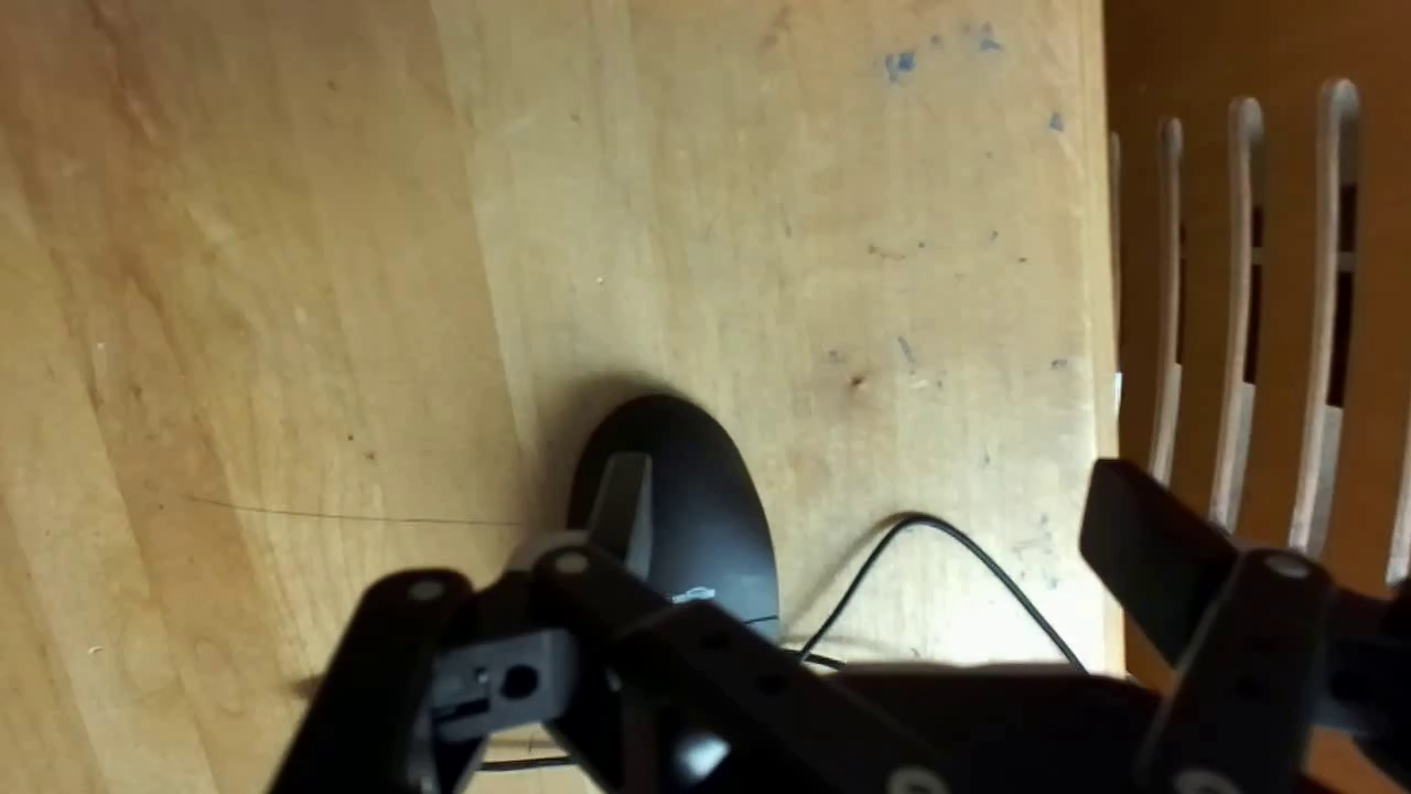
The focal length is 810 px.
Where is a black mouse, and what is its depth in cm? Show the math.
Location: (698, 549)
Opposite edges: (591, 434), (776, 571)
Size in pixels = sqrt((776 - 591)**2 + (571 - 434)**2) = 230 px
True size ~ 6.6 cm
Depth = focal length * true size / size in pixels = 810 * 6.6 / 230 = 23.2 cm
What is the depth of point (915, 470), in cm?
25.6
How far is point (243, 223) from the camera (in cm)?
21.9
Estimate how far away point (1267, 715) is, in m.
0.080
